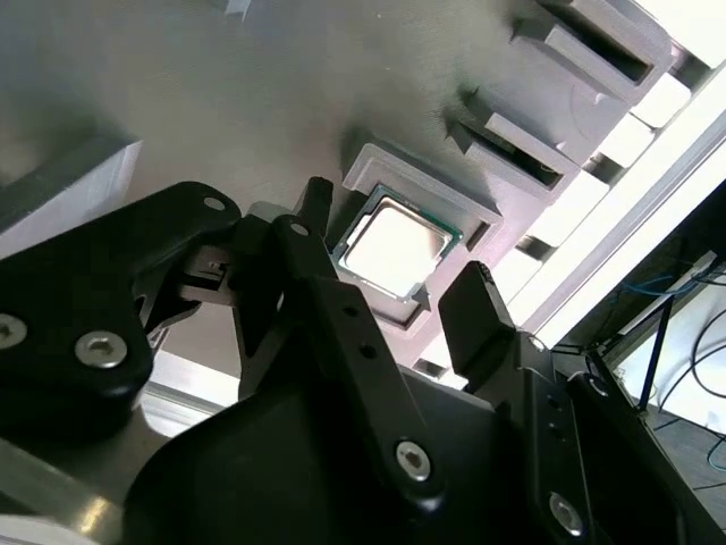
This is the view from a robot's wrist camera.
### The spot at (651, 452) vs the spot at (681, 242), which is nearer the lens?
The spot at (651, 452).

### How far away from the viewer does the spot at (362, 307) sit?
9.0 cm.

### What depth would a depth sensor at the camera report for the spot at (347, 27)?
13.8 cm.

### the camera and the spot at (462, 111) more than 10 cm apart?
Yes.

### What is the distance between the camera and the spot at (675, 212)?
18.0 cm.

### Depth of the spot at (305, 215) from the viewer?
12.4 cm.

